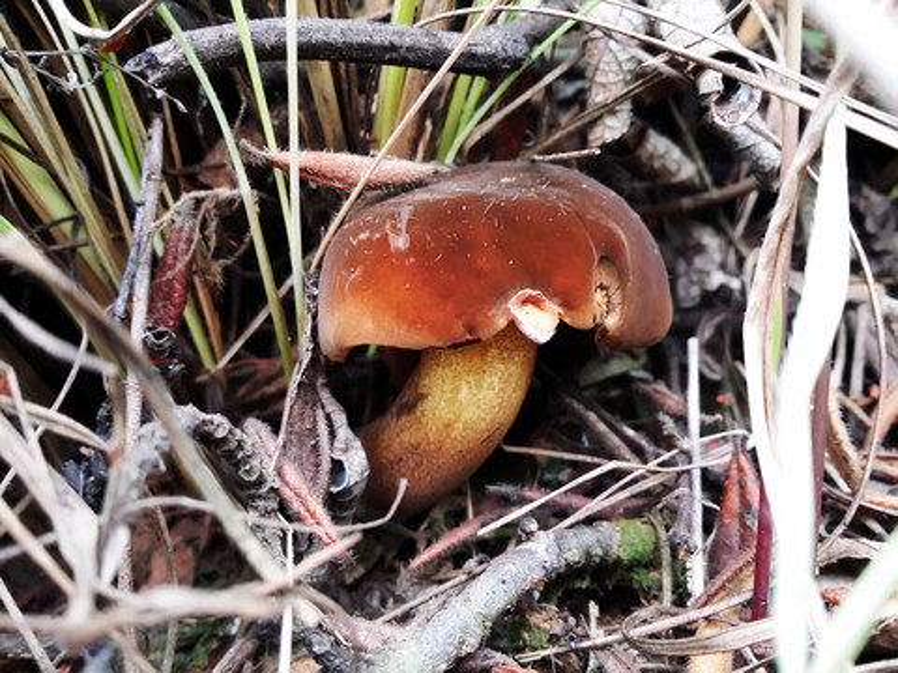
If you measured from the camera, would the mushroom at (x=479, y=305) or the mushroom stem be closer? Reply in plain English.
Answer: the mushroom
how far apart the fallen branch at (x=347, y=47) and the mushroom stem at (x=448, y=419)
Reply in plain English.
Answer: Estimated: 0.081 meters.
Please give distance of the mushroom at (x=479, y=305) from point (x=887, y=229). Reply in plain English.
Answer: Looks like 0.149 meters.
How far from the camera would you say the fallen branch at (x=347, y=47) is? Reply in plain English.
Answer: Its depth is about 0.205 meters.
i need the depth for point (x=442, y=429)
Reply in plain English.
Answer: Estimated at 0.223 meters.
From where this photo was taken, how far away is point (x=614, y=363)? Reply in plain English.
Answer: The camera is 0.258 meters from point (x=614, y=363).
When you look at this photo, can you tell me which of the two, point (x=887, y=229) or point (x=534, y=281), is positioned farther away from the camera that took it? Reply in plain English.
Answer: Point (x=887, y=229) is farther.
